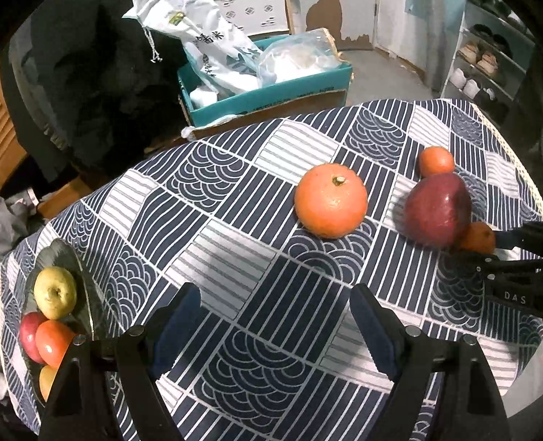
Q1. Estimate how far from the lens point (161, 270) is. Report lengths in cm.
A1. around 17.4 cm

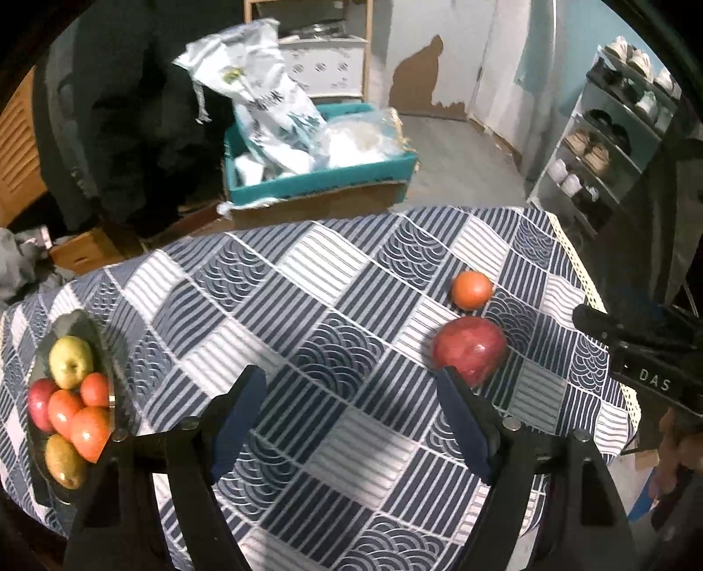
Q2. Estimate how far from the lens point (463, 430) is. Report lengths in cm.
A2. around 8.0 cm

